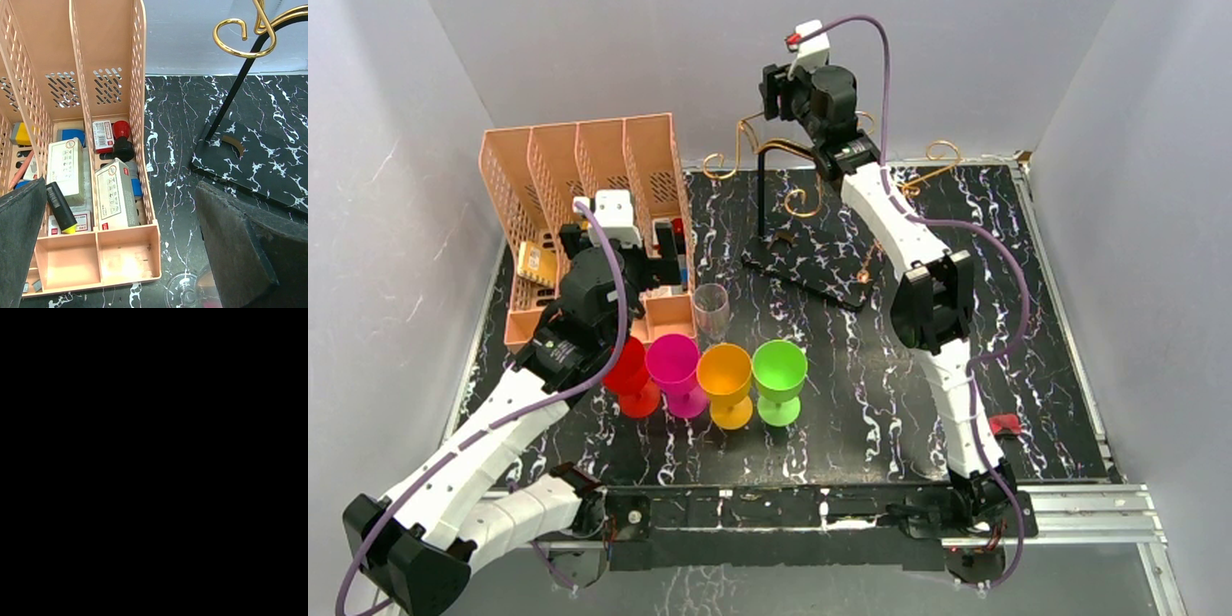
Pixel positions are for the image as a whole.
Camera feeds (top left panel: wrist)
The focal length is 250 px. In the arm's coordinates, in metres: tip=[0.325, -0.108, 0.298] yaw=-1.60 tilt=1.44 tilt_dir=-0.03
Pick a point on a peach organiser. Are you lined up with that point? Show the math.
Peach organiser: pixel (115, 254)
Spot straight below the gripper: (117, 266)
Error right in the picture ≈ -0.004 m
Error up in the picture ≈ 0.019 m
Picture right, in the arm's axes = (cos(yaw), sin(yaw)) = (cos(-1.60), sin(-1.60)) = (-0.029, -1.000)
Picture up, in the arm's axes = (-sin(yaw), cos(yaw)) = (1.000, -0.029)
Move = error right × picture right + error up × picture up = -0.004 × (-0.029, -1.000) + 0.019 × (1.000, -0.029) = (0.019, 0.003) m
Goal = tip + move = (0.325, -0.108) + (0.019, 0.003) = (0.344, -0.105) m
Distance to move = √(0.019² + 0.003²) = 0.019 m
Lined up (within 0.02 m)? 0.019 < 0.02, so yes
